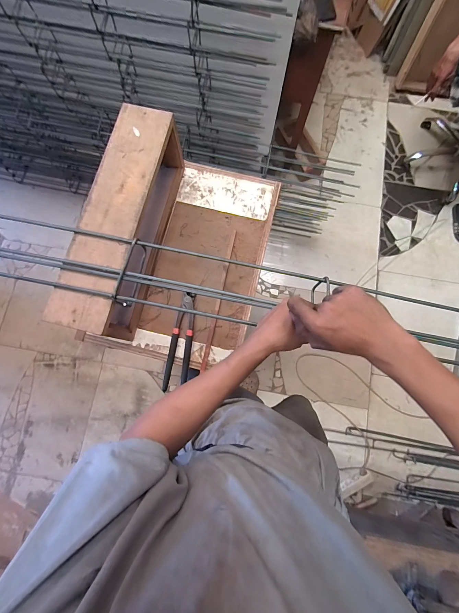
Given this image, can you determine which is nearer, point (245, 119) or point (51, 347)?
point (245, 119)

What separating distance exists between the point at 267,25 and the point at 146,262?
3.143 ft

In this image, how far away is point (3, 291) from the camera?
155.0 centimetres

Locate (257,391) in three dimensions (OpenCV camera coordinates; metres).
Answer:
(0.155, 0.467, 1.443)

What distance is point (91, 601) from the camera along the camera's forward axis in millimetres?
178

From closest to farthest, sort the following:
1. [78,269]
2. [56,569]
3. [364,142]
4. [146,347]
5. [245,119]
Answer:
[56,569] → [78,269] → [146,347] → [245,119] → [364,142]

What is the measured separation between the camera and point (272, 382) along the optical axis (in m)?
1.457

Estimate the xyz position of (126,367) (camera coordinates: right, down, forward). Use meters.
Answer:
(-0.575, 0.338, 1.470)

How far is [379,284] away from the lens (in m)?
1.646

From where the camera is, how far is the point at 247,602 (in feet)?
0.610

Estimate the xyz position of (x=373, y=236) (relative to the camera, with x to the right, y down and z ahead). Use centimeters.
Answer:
(88.2, -42.6, 161.5)

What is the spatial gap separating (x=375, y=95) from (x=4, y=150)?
247.9 centimetres

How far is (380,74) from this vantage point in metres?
1.925

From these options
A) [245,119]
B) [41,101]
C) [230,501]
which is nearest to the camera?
[230,501]

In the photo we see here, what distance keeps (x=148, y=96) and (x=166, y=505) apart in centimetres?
147.5

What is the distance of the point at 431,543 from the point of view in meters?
0.954

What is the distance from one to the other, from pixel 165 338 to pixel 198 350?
8.1 cm

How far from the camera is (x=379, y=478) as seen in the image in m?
1.375

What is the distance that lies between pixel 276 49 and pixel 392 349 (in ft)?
3.903

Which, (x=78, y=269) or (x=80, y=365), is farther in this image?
(x=80, y=365)

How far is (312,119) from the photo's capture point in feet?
5.844

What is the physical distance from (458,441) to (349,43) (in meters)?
2.770

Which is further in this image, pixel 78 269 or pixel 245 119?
pixel 245 119
